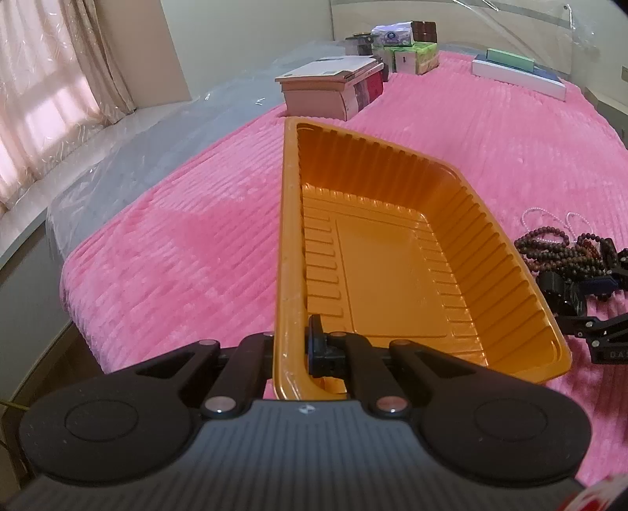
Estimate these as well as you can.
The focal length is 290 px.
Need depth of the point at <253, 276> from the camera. 311 millimeters.
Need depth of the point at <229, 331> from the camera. 262 millimeters.
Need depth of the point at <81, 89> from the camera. 1150 millimeters.
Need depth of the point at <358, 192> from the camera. 304 millimeters.
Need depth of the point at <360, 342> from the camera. 98 millimeters.
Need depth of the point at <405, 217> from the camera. 305 millimeters.
